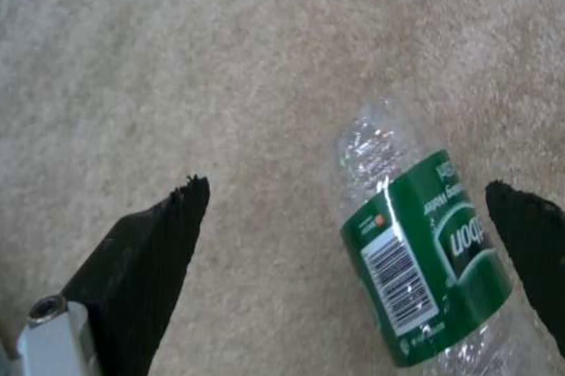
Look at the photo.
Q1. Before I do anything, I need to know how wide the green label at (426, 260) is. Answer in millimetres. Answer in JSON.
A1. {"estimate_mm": 50}

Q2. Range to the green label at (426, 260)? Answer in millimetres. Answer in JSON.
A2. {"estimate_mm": 129}

